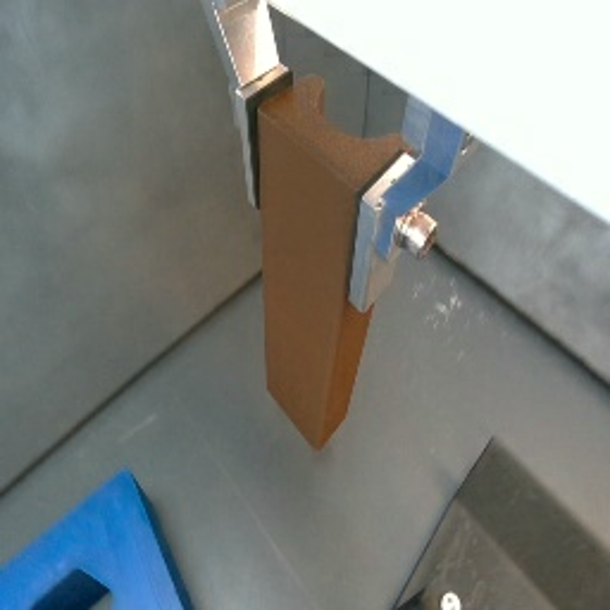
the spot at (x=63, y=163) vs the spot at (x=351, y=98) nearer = the spot at (x=63, y=163)
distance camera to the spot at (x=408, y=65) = 7.8 centimeters
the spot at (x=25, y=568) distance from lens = 18.2 centimeters
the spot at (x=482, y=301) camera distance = 33.8 centimeters
